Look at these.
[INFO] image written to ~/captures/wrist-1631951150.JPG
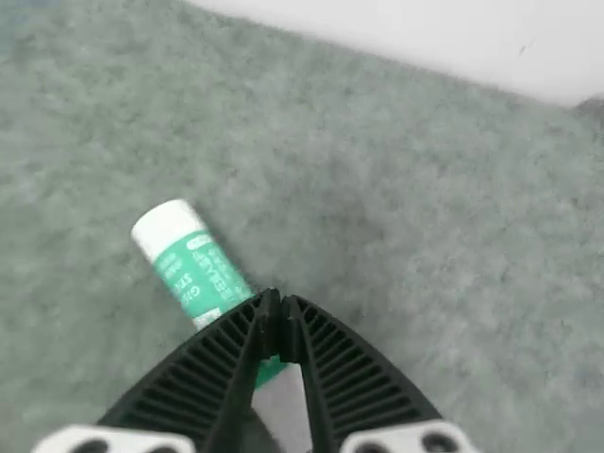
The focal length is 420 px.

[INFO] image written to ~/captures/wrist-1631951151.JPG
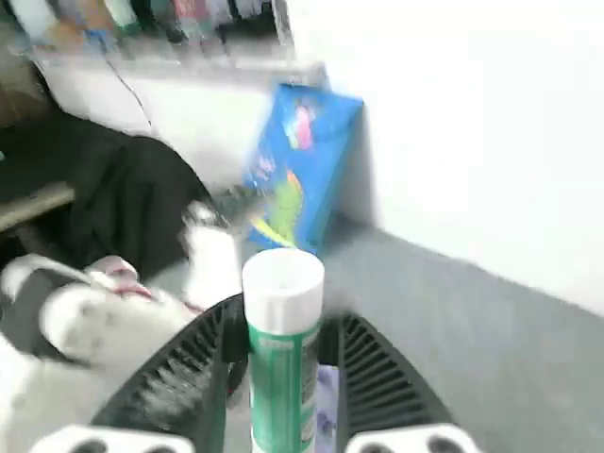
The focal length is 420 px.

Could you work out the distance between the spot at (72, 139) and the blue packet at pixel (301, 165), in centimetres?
132 centimetres

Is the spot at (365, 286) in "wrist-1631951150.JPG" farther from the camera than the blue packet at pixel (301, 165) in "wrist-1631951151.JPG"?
Nope

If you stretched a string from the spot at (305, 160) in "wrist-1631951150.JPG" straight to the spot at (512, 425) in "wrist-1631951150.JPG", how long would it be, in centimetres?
13 centimetres

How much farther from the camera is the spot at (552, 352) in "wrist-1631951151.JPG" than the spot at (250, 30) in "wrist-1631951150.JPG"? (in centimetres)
26 centimetres

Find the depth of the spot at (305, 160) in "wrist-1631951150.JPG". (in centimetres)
18 centimetres

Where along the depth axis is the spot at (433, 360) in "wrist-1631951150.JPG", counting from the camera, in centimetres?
16 centimetres

